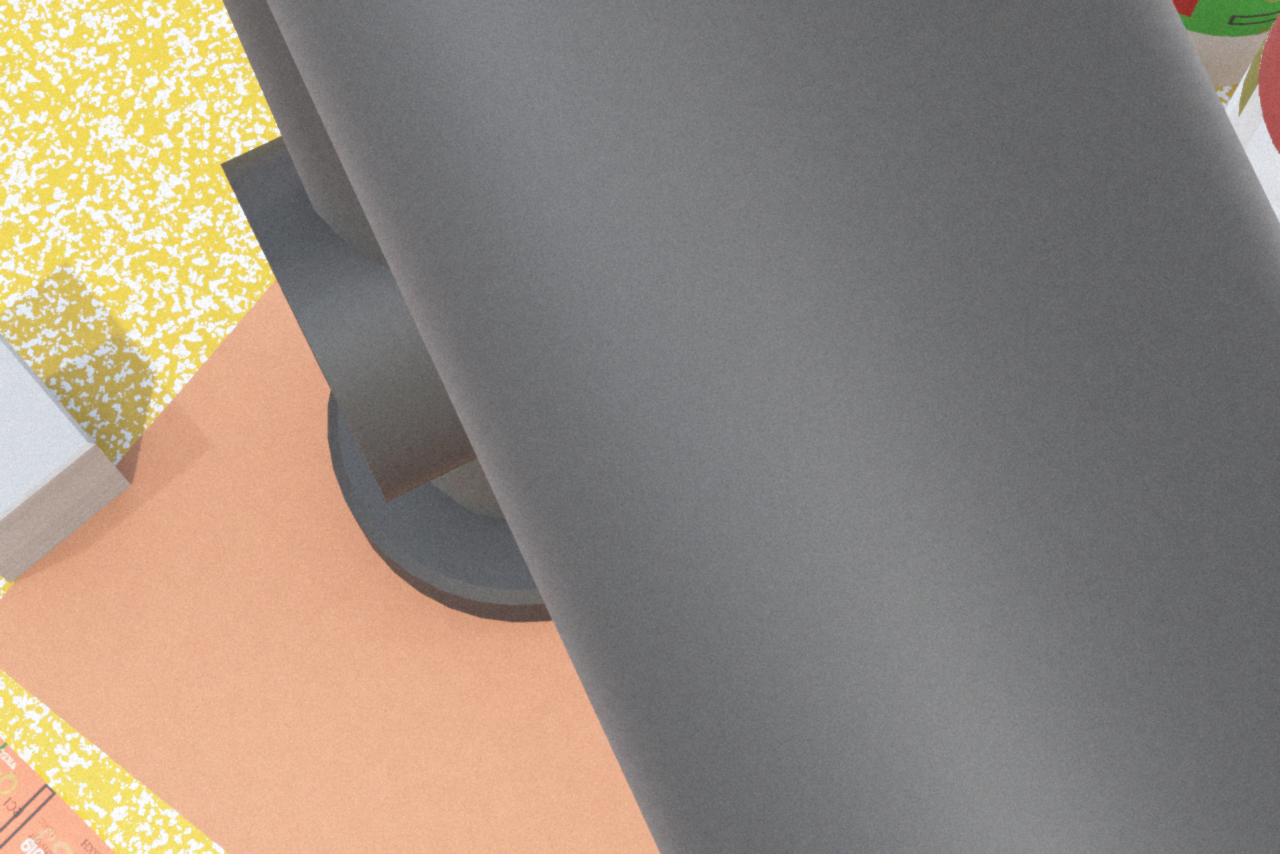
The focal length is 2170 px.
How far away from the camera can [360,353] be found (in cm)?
52.7

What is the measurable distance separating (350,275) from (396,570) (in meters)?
0.214

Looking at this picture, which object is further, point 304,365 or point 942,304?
point 304,365

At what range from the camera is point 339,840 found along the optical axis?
709 millimetres

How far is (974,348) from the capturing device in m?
0.168

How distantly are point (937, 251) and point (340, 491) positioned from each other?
0.591 metres

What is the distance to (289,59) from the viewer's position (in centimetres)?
46.1

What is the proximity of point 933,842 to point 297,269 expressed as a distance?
1.243 ft

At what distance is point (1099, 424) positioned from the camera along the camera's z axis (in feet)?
0.551

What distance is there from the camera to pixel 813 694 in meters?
0.171

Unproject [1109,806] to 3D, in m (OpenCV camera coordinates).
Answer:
(0.036, 0.029, 0.165)

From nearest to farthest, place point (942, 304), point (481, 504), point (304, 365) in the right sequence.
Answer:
point (942, 304)
point (481, 504)
point (304, 365)

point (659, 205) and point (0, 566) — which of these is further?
point (0, 566)

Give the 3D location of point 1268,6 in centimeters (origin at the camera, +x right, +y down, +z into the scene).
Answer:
(21.1, -14.1, 72.7)

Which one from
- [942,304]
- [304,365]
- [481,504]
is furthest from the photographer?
[304,365]

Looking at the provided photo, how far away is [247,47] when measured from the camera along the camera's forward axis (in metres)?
0.475

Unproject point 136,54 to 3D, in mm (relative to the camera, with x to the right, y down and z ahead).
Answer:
(-185, -137, 795)

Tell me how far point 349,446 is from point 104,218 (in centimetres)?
14.1

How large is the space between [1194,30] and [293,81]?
0.390 m

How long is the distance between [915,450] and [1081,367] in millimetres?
15

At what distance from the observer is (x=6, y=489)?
69.2 cm

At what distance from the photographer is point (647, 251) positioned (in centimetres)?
17.2

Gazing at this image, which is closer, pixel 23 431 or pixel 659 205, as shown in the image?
pixel 659 205
